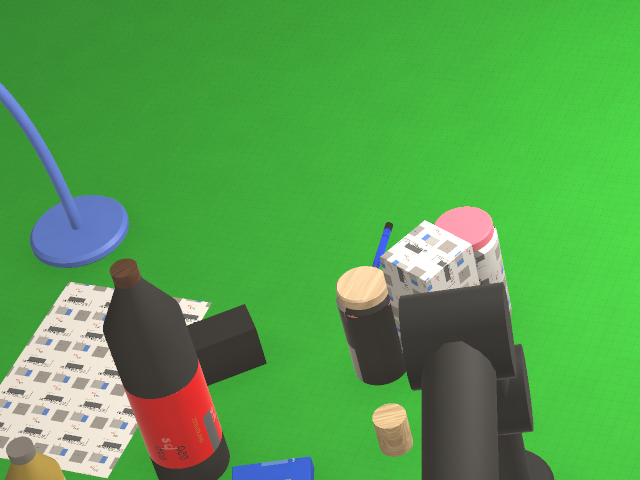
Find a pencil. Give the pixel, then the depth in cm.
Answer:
[382,244], 254.0 cm

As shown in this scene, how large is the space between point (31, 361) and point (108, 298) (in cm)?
13.3

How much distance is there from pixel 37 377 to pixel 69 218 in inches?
10.10

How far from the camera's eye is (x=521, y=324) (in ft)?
7.871

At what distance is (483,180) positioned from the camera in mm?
2609

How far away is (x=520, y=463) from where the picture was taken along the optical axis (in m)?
2.120

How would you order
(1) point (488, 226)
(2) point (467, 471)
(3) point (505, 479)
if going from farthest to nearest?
(1) point (488, 226) → (3) point (505, 479) → (2) point (467, 471)

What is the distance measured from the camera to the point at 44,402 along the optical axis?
246.2 cm

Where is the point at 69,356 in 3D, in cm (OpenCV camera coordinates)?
(-31.2, 14.5, 251.5)

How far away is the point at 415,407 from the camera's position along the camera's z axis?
7.652 ft

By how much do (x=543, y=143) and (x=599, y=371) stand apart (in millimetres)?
427

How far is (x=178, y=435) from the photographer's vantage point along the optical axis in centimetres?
224.4

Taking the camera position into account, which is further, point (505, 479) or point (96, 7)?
point (96, 7)

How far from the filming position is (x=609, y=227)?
249.5 centimetres

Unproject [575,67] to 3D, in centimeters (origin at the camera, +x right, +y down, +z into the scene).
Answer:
(34.8, -23.5, 274.6)

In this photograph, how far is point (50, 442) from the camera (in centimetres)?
240.8

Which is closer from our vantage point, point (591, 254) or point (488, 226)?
point (488, 226)

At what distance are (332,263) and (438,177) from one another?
19.7cm
